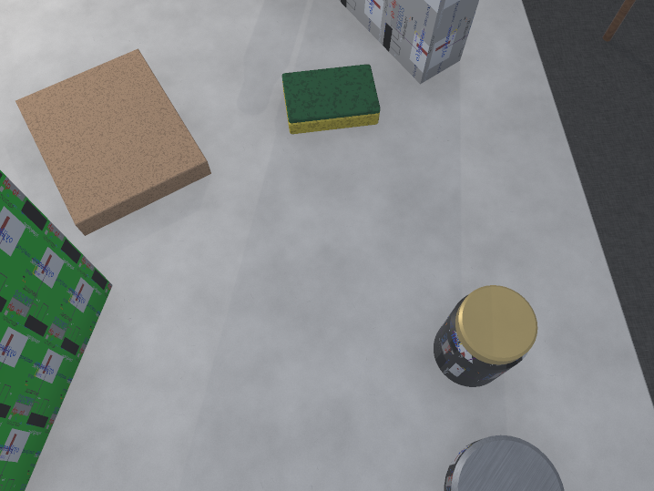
The camera sees the box located at x=112, y=140 at a depth of 549 millimeters.
The direct distance between the jar located at x=485, y=335 and the box located at x=112, y=140 works out to 389 millimeters.
The extra depth of the sponge located at x=331, y=98 over the surface at x=513, y=310 is 162 millimeters.
Comparing the jar located at x=485, y=335 with the surface at x=554, y=15, the nearer to the camera is the jar located at x=485, y=335.
Looking at the surface at x=7, y=408 and the surface at x=137, y=87, the camera sits closer to the surface at x=7, y=408.
The 3D distance between the sponge located at x=331, y=98 and the surface at x=524, y=487 comes to 389 millimeters.
Relative to the camera, the surface at x=440, y=248 sits at a depth of 532 millimeters.
As for the surface at x=135, y=141 and the surface at x=524, y=487, the farther away is the surface at x=135, y=141.
